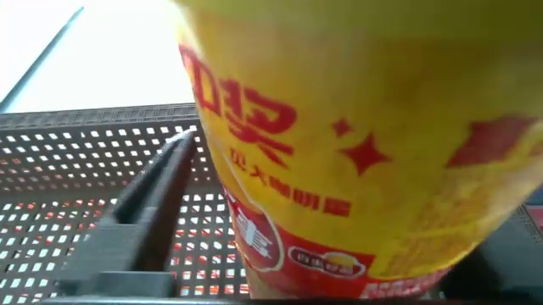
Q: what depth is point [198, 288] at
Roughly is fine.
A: The distance from the camera to point [198, 288] is 19 cm.
